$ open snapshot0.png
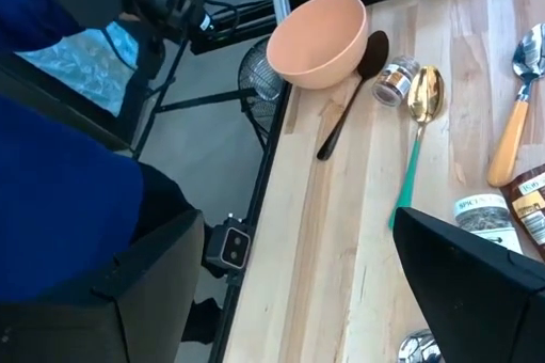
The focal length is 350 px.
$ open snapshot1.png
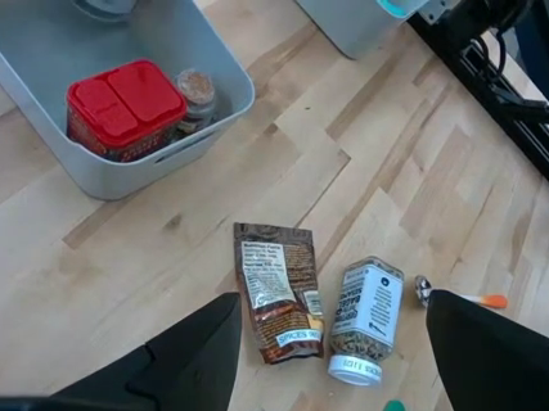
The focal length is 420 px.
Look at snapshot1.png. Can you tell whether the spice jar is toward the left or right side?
right
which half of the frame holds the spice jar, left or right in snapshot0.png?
right
